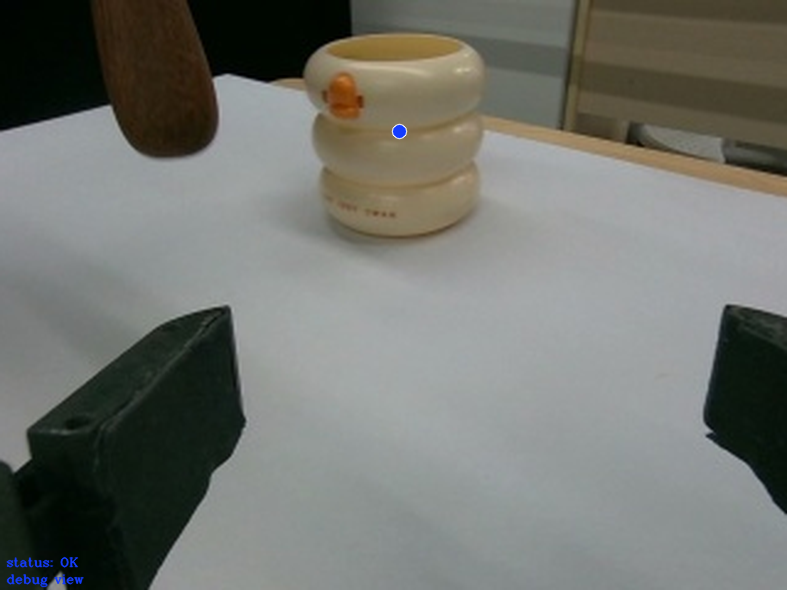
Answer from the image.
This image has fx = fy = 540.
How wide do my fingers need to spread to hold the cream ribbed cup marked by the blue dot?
9.8cm

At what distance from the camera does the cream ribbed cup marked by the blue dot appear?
28.8cm

